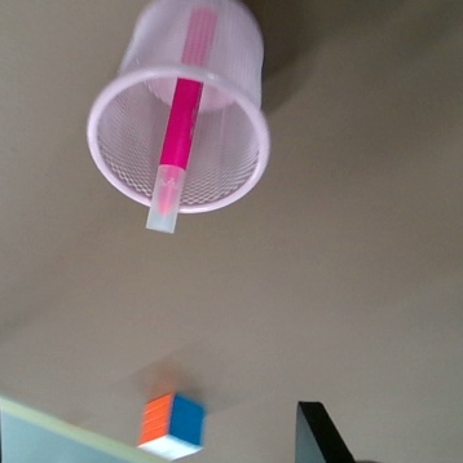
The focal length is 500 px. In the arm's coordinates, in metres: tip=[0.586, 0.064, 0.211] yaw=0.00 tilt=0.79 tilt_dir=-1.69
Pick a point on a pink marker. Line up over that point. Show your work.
Pink marker: at (183, 120)
Spot straight below the gripper: (195, 115)
Offset right in the picture ≈ -0.006 m
Offset up in the picture ≈ -0.001 m
Picture right, in the arm's axes = (cos(yaw), sin(yaw)) = (cos(0.00), sin(0.00)) = (1.000, 0.000)
Picture up, in the arm's axes = (-sin(yaw), cos(yaw)) = (0.000, 1.000)
Move = offset right · picture right + offset up · picture up = -0.006 · (1.000, 0.000) + (-0.001) · (0.000, 1.000) = (-0.006, -0.001) m
Goal = tip + move = (0.586, 0.064) + (-0.006, -0.001) = (0.580, 0.063) m
Length of the move = √((-0.006)² + (-0.001)²) = 0.006 m
Already lined up (within 0.02 m)? 0.006 < 0.02, so yes
